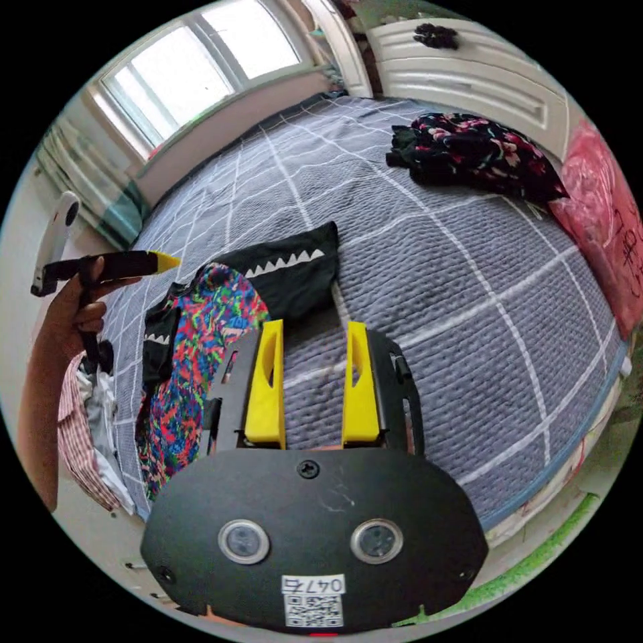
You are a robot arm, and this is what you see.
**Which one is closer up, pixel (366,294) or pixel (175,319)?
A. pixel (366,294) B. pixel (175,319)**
A. pixel (366,294)

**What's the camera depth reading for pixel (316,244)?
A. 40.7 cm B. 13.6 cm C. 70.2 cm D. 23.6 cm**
D. 23.6 cm

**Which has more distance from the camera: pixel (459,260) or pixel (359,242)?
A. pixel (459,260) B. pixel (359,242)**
B. pixel (359,242)

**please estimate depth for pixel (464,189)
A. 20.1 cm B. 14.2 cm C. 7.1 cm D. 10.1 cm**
A. 20.1 cm

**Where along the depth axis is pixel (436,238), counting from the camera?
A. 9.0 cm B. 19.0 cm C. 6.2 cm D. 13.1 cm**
B. 19.0 cm

